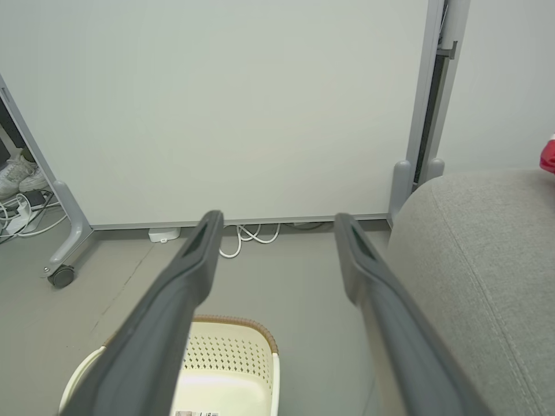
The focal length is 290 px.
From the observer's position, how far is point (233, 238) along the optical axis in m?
0.883

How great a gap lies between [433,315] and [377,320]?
29.3cm

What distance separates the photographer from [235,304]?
0.685m

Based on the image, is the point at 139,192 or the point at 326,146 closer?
the point at 326,146

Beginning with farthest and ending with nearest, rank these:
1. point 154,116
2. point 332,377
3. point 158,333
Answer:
point 154,116
point 332,377
point 158,333

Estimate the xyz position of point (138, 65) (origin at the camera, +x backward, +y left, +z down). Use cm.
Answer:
(-60.7, 30.5, -31.3)

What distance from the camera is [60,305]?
0.732 metres

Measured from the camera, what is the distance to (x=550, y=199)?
12.70 inches

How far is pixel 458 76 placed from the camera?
574 mm

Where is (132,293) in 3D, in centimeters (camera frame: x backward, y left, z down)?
(-73.9, 38.3, 22.6)

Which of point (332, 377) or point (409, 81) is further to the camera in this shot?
point (409, 81)

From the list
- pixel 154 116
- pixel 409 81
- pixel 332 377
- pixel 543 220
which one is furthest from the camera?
pixel 154 116

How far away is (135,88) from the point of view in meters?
0.636

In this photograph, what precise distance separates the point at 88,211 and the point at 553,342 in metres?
1.032

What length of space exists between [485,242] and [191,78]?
2.022 ft

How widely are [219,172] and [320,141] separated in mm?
276

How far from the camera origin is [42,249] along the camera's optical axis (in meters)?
0.941

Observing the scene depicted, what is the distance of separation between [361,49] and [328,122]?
16.1 cm

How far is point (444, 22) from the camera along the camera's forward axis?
0.529m

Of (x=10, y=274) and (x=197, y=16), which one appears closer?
(x=197, y=16)

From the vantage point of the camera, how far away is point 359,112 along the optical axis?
24.91 inches

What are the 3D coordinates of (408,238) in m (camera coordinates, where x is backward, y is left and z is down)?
(-0.414, -0.193, 0.046)

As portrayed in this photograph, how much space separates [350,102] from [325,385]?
578mm
